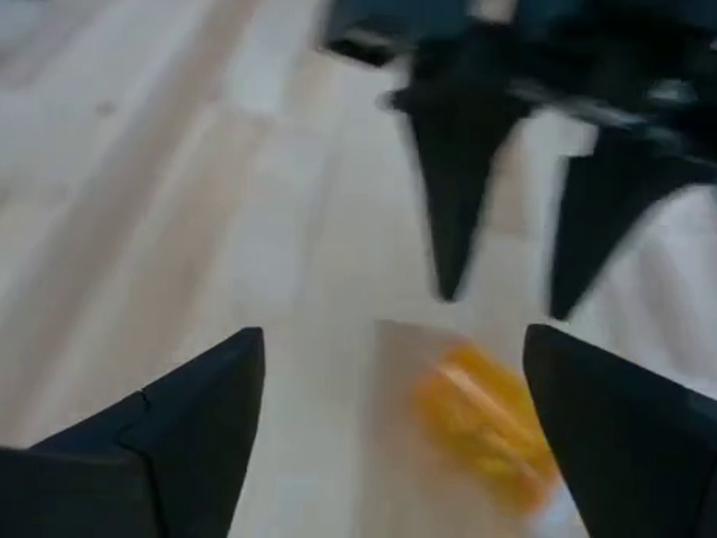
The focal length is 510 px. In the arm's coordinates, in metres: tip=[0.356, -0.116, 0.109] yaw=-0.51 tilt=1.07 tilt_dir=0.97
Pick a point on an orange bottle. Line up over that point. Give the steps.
Orange bottle: at (474, 405)
Spot straight below the gripper: (323, 504)
Offset right in the picture ≈ 0.064 m
Offset up in the picture ≈ 0.040 m
Picture right, in the arm's axes = (cos(yaw), sin(yaw)) = (cos(-0.51), sin(-0.51)) = (0.873, -0.488)
Picture up, in the arm's axes = (-sin(yaw), cos(yaw)) = (0.488, 0.873)
Move = offset right × picture right + offset up × picture up = 0.064 × (0.873, -0.488) + 0.040 × (0.488, 0.873) = (0.075, 0.004) m
Goal = tip + move = (0.356, -0.116) + (0.075, 0.004) = (0.431, -0.112) m
Length of the move = √(0.075² + 0.004²) = 0.075 m
Already lined up (within 0.02 m)? 0.075 ≥ 0.02, so no
